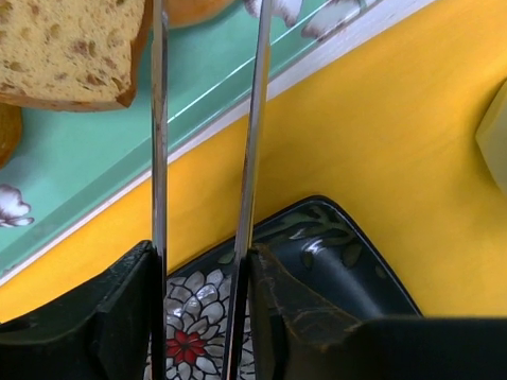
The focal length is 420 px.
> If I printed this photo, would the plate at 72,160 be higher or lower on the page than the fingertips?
higher
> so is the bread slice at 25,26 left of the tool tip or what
yes
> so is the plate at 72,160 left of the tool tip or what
yes
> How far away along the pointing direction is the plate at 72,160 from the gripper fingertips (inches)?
3.7 inches
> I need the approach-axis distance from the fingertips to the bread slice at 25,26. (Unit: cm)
6.1 centimetres
